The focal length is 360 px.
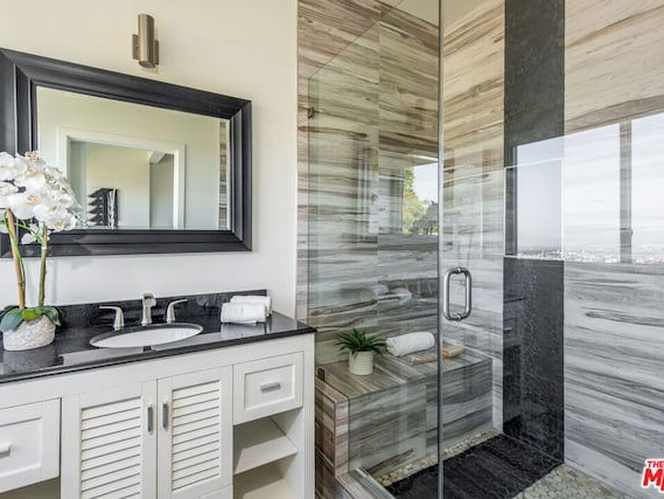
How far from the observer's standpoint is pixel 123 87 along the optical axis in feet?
4.87

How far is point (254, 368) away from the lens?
4.31 feet

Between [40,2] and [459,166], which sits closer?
[40,2]

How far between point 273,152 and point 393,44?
950 mm

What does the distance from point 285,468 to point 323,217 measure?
1.24 metres

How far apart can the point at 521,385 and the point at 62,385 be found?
7.20 ft

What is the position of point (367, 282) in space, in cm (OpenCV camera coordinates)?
(19, 18, 203)

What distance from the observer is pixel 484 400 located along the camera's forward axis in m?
2.21

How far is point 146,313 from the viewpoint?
149cm

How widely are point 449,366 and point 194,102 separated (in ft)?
6.35

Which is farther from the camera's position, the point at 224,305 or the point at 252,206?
the point at 252,206

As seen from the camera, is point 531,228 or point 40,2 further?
point 531,228

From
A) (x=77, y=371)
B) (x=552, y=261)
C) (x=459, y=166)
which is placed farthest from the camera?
(x=459, y=166)

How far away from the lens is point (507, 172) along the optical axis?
2.22 m

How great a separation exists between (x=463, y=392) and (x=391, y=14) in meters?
2.28

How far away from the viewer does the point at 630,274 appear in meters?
1.72

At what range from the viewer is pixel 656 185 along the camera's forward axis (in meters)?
1.65

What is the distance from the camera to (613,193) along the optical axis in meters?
1.79

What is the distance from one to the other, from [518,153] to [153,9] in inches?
79.1

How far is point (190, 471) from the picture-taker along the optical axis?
1.21m

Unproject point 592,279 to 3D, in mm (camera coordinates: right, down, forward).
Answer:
(1304, 153, 1859)

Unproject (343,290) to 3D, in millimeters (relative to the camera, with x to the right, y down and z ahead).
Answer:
(65, 232, 2068)

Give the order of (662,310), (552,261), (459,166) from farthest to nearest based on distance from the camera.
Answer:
(459,166) → (552,261) → (662,310)
